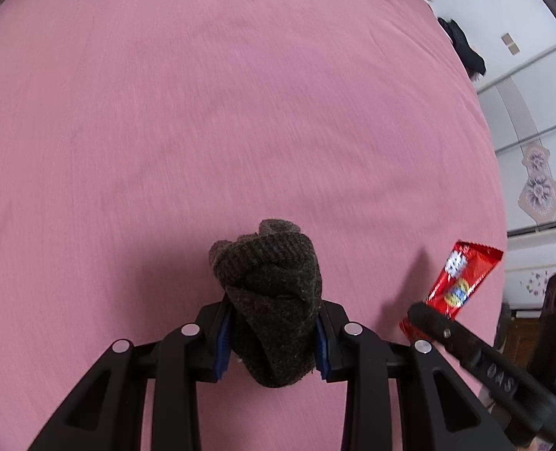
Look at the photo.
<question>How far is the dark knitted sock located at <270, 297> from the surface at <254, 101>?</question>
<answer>approximately 15.3 centimetres</answer>
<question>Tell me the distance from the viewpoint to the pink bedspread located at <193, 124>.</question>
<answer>approximately 15.2 centimetres</answer>
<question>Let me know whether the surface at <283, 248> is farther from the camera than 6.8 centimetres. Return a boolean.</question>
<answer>true</answer>
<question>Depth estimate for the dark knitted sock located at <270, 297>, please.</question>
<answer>approximately 8.5 centimetres</answer>
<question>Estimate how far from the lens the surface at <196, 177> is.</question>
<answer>approximately 14.7 centimetres</answer>
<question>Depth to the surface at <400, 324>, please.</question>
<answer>approximately 17.2 centimetres</answer>
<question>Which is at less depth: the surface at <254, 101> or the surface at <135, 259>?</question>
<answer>the surface at <135, 259></answer>
